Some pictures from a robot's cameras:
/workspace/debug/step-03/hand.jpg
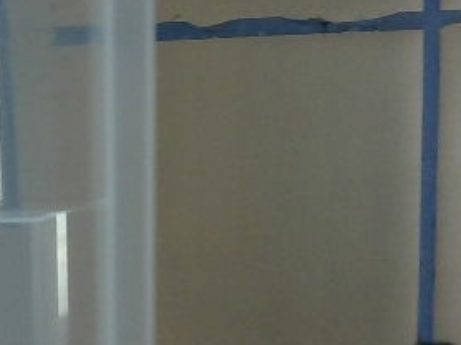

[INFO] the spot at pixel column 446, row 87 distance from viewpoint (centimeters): 45.1
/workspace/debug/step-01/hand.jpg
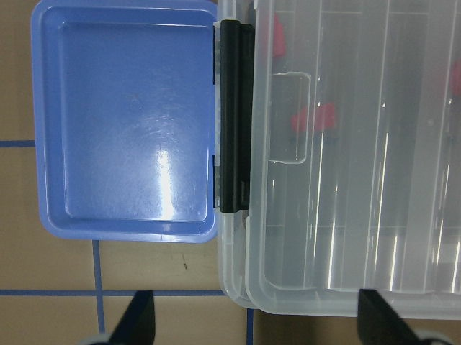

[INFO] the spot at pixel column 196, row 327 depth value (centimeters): 53.1
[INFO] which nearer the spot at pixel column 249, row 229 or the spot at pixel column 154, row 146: spot at pixel column 249, row 229
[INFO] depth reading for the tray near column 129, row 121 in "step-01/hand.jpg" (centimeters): 48.5
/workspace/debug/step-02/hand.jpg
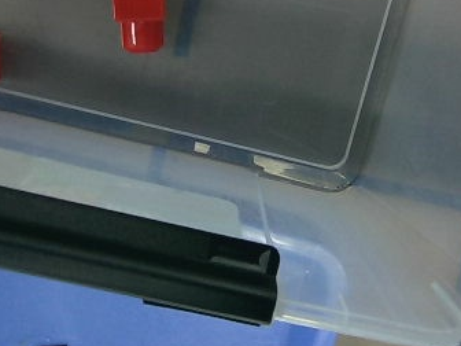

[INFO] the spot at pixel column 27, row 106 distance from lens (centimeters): 42.2
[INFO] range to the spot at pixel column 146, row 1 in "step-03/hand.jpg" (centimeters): 40.2
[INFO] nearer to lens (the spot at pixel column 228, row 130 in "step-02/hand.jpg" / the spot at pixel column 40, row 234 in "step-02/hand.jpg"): spot at pixel column 40, row 234 in "step-02/hand.jpg"
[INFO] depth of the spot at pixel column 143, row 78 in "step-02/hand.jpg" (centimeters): 42.3
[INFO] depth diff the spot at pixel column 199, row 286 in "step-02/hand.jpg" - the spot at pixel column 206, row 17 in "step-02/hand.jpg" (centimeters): -14.2
